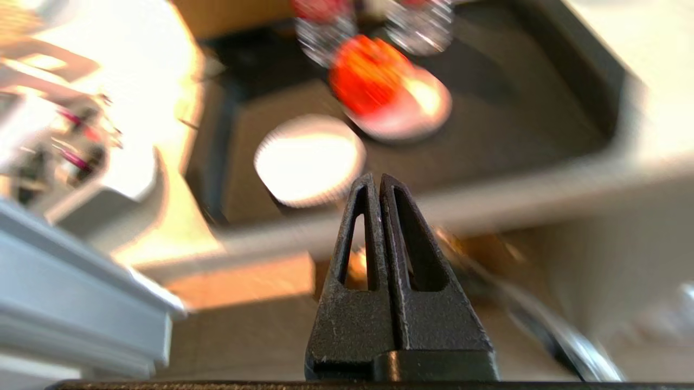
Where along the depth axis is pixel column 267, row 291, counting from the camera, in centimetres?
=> 124.3 cm
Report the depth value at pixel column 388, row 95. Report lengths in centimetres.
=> 36.8 cm
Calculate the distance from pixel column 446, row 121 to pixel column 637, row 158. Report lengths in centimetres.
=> 17.3 cm
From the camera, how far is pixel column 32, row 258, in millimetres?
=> 233 mm
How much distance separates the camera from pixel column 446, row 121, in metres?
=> 0.370 m
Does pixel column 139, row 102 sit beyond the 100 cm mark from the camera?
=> nope
